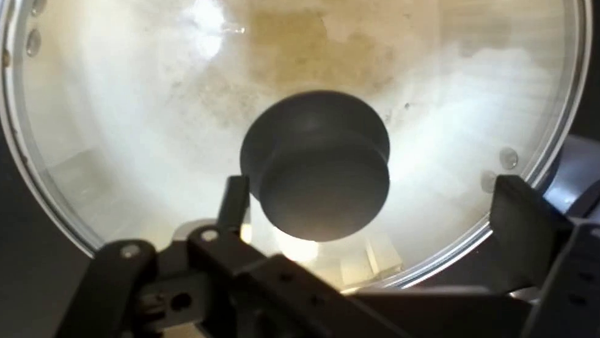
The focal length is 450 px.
range to the surface at 170,90 = 0.266 m.
depth to the lid at 140,105 = 0.266 m.
range to the surface at 326,199 = 0.171 m.
